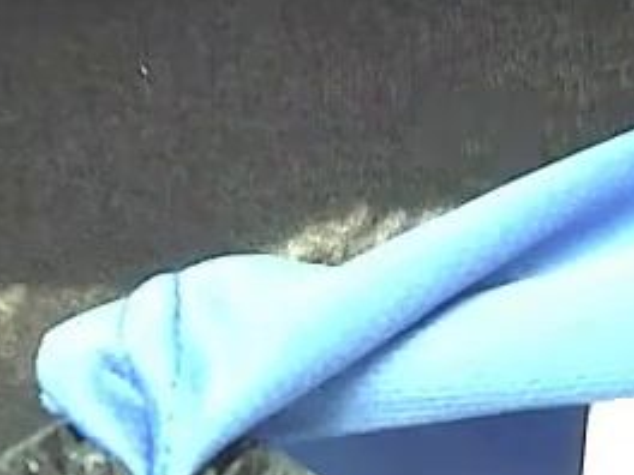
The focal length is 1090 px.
**Please report the distance between the lens and pixel (421,51).**
9.0 in

**please estimate depth for pixel (536,145)**
8.9 in

**does the camera sit more than 6 in from pixel (219,241)
Yes or no?**
Yes

